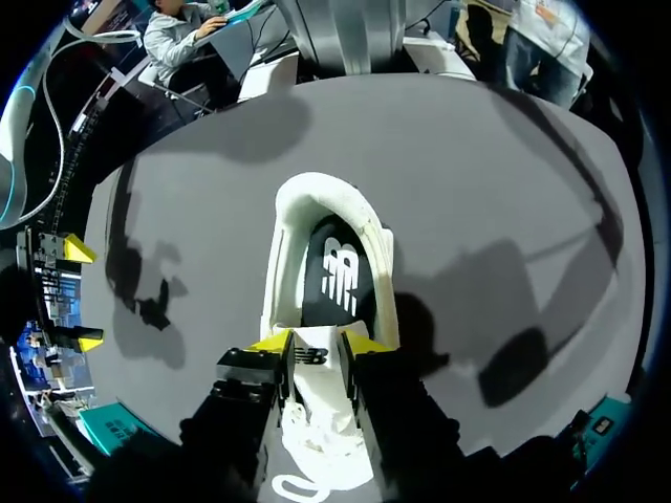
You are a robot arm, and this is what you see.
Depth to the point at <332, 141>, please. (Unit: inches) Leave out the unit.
9.5
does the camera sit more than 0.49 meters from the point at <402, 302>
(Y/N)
N
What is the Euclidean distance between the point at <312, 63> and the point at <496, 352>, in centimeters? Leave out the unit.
83.3
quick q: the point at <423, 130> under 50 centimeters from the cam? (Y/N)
Y
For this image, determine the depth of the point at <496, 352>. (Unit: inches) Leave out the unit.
6.5
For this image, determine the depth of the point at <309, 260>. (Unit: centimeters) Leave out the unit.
18.3
